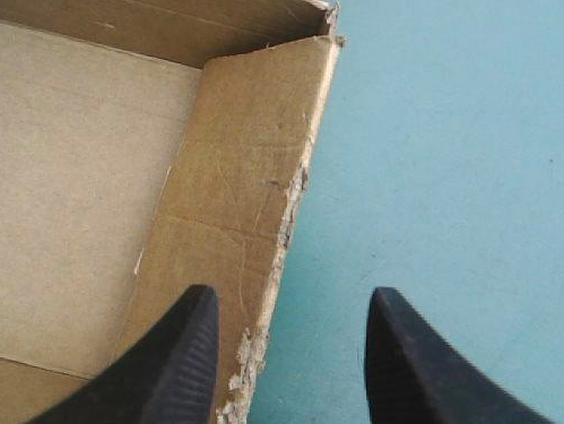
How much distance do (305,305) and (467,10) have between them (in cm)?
20.1

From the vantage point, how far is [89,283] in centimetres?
29.2

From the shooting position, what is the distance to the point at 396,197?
0.323 m

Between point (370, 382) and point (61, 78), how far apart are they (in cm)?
25.1

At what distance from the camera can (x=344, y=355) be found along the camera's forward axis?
1.034 feet

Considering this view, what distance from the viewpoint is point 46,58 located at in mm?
298

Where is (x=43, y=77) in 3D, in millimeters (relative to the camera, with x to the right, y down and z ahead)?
(-127, -72, 297)

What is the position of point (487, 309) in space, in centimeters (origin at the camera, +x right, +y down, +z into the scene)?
(11.6, 5.4, 31.9)

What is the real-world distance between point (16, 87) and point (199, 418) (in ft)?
0.821

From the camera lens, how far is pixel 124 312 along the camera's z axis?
0.292 m

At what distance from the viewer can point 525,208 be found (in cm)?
32.5

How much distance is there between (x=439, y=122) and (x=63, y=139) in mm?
211

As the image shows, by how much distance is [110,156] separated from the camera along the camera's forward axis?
29.7cm

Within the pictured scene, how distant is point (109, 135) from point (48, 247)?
66mm

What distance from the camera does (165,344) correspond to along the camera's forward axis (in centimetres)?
9.3

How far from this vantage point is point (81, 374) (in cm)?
28.8

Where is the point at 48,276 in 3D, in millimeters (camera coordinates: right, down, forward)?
(-120, 33, 291)

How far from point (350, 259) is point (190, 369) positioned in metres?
0.231
